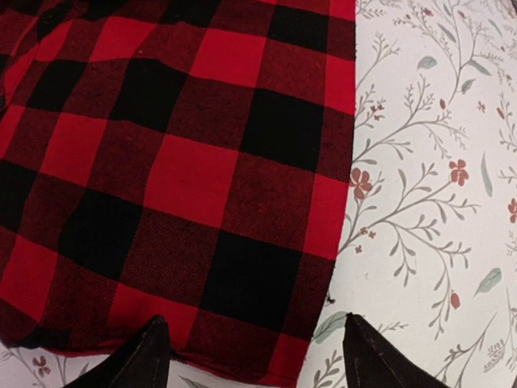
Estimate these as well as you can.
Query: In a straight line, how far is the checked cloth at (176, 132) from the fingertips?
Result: Looks like 9.8 cm.
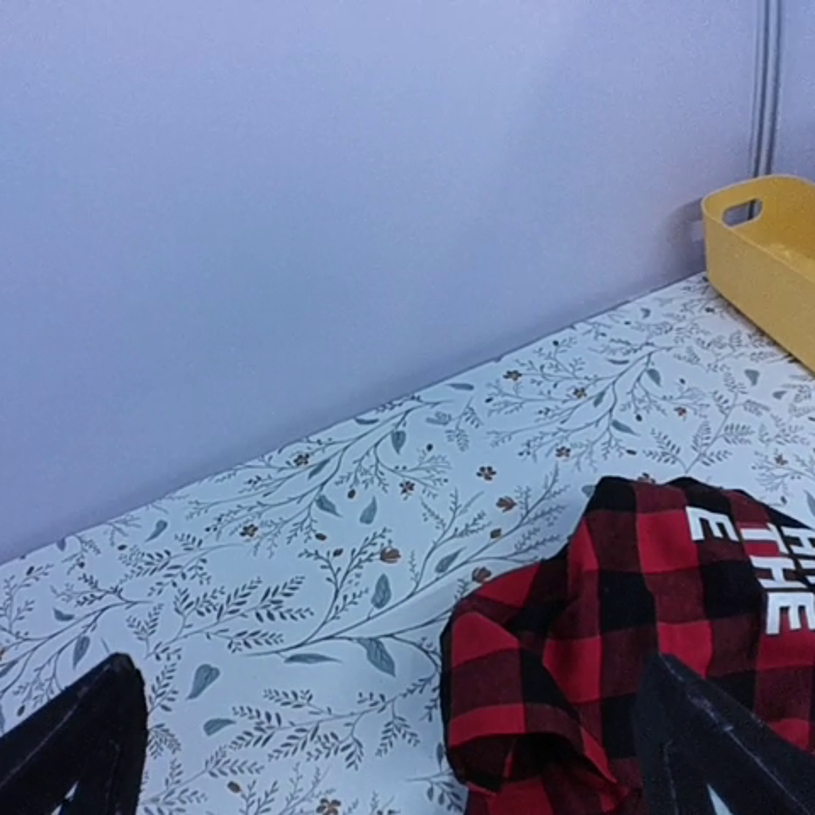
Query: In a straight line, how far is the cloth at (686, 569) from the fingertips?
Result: Looks like 29.0 cm.
